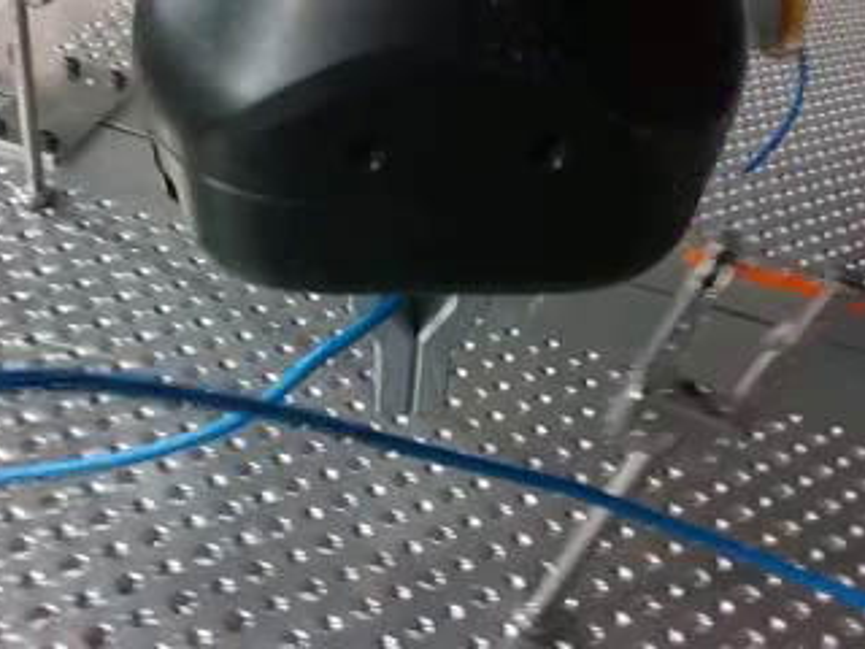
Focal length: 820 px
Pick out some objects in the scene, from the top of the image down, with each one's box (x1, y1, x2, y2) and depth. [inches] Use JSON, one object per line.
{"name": "metal post", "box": [8, 0, 57, 208], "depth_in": 16.5}
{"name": "metal post", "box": [514, 452, 654, 630], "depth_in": 11.2}

